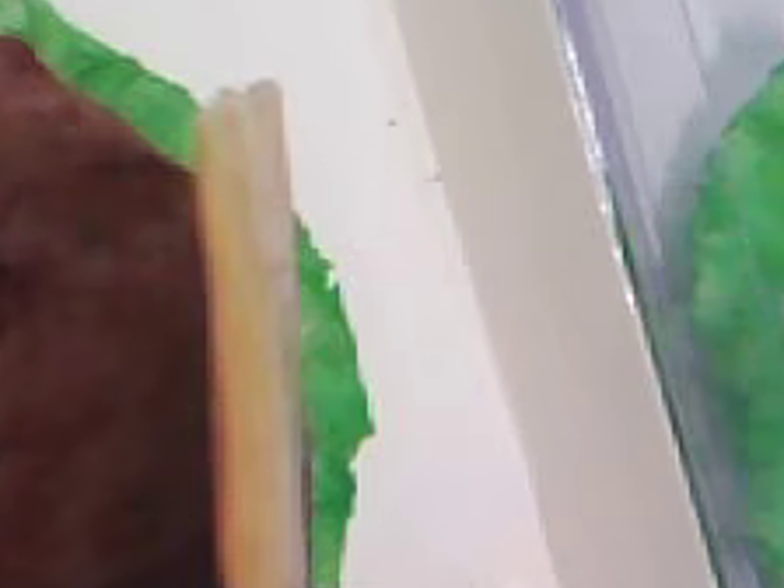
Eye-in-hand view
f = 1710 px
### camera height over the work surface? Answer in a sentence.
The camera is at 20.9 centimeters.

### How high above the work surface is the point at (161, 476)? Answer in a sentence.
It's 6.0 centimeters up.

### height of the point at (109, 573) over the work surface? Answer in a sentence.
Its height is 6.1 centimeters.

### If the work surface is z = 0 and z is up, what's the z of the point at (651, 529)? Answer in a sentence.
It's 1.7 centimeters up.

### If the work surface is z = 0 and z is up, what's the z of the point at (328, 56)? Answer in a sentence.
Its height is 0.0 centimeters.

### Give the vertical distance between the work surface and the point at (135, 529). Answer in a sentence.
It's 6.1 centimeters up.

